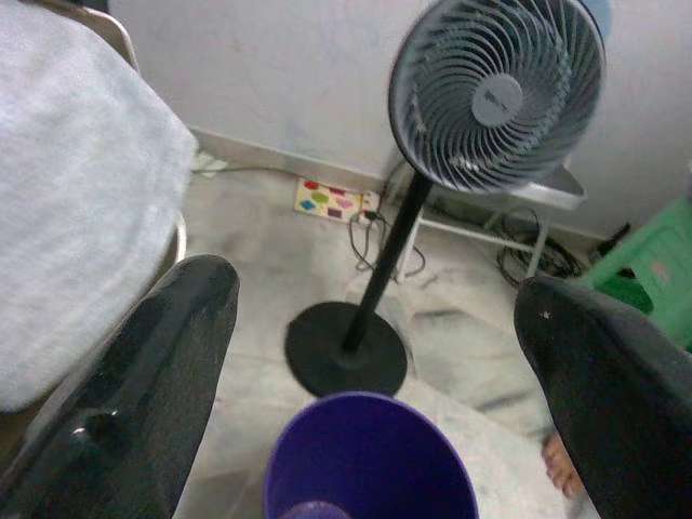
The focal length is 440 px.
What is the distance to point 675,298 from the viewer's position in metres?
0.894

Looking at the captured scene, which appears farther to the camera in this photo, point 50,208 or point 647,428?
point 50,208

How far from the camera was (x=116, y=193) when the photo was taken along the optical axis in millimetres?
236

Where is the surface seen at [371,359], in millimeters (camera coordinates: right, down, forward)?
(46, 228, 1017)

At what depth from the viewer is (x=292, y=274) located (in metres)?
1.161

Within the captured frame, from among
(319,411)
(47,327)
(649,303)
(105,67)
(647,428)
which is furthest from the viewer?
(649,303)

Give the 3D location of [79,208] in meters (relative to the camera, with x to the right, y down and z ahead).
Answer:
(-0.133, -0.026, 0.215)

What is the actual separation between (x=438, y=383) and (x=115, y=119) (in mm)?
954

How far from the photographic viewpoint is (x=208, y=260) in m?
0.095

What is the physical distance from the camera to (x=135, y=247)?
9.76 inches

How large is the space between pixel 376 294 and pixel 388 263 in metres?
0.083

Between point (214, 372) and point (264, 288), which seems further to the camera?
point (264, 288)

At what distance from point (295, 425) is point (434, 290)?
2.593ft

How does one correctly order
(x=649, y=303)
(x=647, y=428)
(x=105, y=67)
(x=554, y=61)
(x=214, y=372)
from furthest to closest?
(x=649, y=303) > (x=554, y=61) > (x=105, y=67) > (x=214, y=372) > (x=647, y=428)

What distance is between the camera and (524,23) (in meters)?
0.497

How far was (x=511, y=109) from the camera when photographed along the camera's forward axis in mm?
536

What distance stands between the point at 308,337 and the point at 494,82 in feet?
2.213

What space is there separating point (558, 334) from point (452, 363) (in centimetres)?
107.5

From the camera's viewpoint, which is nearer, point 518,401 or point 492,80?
point 492,80

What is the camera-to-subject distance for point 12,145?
18.9 centimetres

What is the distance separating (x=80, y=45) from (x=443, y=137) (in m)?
0.428

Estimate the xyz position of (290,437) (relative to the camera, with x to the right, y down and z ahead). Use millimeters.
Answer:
(-79, 229, 571)

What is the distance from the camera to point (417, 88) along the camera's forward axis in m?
0.538
